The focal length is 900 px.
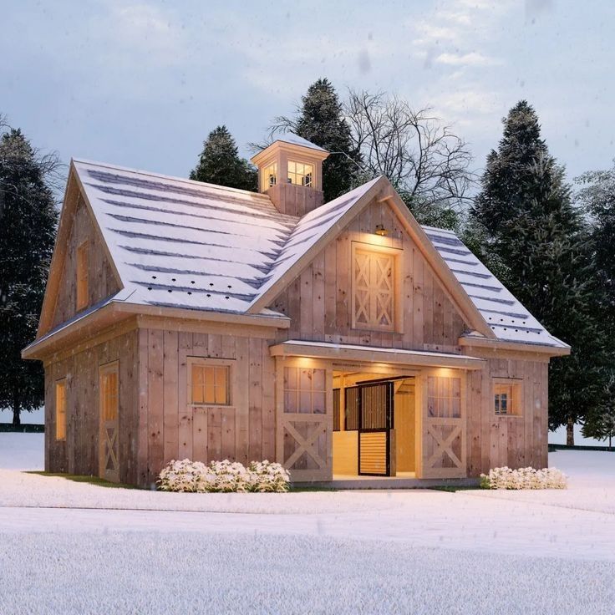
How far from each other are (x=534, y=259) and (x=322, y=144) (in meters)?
11.3

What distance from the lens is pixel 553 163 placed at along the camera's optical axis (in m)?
40.3

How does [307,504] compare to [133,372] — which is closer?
[307,504]

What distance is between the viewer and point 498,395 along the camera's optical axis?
21.0 meters

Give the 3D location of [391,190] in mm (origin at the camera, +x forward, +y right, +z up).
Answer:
(18469, 1720, 2387)

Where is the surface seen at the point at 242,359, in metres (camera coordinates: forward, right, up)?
(16.34, -1.17, -0.95)

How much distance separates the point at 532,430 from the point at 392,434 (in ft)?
10.8

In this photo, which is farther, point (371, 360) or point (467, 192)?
point (467, 192)

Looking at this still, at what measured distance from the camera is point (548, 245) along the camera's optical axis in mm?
35781

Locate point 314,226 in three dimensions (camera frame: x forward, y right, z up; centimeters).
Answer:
(1906, 15, 172)

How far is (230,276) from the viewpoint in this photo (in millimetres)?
17141

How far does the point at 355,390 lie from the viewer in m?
22.1

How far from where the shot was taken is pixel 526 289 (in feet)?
117

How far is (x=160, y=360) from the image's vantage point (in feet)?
50.8

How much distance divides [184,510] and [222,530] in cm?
247

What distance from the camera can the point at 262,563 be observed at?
680 centimetres

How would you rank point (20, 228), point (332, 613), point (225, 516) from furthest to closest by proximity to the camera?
point (20, 228), point (225, 516), point (332, 613)

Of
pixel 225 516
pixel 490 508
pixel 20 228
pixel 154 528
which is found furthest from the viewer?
pixel 20 228

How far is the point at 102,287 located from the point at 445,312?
7.12 metres

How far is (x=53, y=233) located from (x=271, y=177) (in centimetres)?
1936

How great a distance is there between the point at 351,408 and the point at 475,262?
16.0 feet

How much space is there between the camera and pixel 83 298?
1898 centimetres

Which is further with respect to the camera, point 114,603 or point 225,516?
point 225,516
